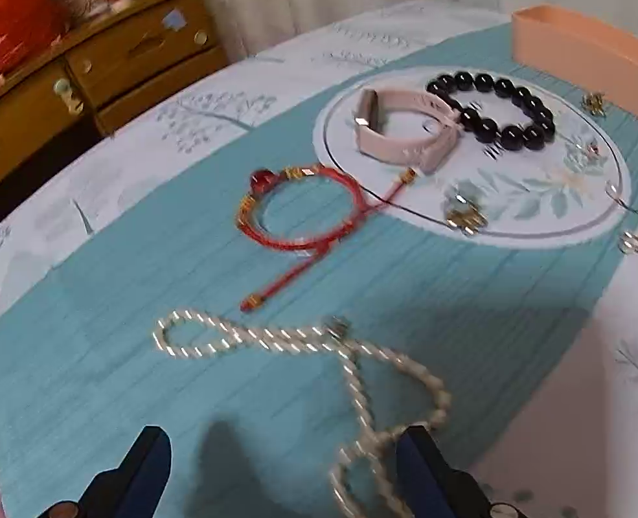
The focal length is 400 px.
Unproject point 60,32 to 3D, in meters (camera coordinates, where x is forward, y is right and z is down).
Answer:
(0.732, -0.612, -0.615)

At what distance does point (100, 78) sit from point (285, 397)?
0.83 metres

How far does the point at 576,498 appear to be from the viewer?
93 millimetres

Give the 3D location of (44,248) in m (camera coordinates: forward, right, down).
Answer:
(0.226, -0.185, -0.015)

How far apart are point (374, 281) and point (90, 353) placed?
0.438 feet

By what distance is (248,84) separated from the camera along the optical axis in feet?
1.06

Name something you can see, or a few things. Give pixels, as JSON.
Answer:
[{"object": "pearl necklace", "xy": [346, 360]}, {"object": "red cord bracelet", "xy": [262, 182]}]

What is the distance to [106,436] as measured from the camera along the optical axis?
0.13 m

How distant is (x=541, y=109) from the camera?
0.713 feet

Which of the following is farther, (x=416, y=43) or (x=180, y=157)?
(x=416, y=43)

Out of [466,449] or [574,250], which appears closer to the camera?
[466,449]

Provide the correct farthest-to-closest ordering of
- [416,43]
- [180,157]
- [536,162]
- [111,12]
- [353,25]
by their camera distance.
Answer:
[111,12] > [353,25] > [416,43] > [180,157] > [536,162]

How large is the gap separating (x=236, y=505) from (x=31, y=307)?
175mm

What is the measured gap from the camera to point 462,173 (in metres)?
0.20

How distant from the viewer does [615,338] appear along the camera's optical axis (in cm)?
12.7

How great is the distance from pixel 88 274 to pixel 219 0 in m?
0.81

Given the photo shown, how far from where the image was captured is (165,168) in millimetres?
252

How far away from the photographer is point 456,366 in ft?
0.43
